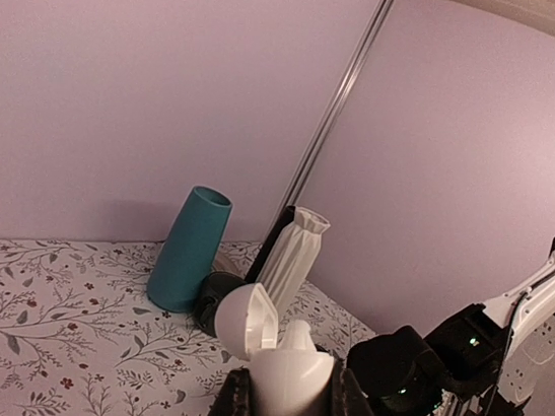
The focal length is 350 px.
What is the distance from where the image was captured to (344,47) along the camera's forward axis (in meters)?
0.919

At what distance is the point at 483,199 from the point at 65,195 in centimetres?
91.1

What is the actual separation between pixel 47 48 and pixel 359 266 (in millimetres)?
878

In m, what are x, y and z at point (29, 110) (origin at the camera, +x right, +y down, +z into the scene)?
(-0.399, -0.157, 0.446)

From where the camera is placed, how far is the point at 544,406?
0.583 metres

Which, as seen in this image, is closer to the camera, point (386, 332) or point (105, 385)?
point (105, 385)

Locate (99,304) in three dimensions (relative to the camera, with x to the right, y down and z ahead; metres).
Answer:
(-0.286, 0.155, 0.493)

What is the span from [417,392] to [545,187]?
2.219ft

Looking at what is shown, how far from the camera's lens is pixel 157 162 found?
68.6 cm

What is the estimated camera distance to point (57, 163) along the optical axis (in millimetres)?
525

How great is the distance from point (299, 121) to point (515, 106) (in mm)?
584

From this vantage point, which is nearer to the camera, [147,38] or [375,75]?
[147,38]

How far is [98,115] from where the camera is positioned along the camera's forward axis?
1.786 feet

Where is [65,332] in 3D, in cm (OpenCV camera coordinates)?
(-29.9, 17.3, 40.4)

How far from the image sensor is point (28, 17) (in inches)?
14.70

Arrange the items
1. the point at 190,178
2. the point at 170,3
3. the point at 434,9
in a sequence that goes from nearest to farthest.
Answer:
the point at 170,3 < the point at 190,178 < the point at 434,9

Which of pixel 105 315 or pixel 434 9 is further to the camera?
pixel 434 9

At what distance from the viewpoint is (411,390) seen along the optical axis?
0.807 ft

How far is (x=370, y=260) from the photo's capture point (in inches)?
35.83

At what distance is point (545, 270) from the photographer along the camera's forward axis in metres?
0.343

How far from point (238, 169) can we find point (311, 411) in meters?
0.811

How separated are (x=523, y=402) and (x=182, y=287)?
0.634 m

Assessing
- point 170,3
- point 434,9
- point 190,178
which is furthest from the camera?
point 434,9
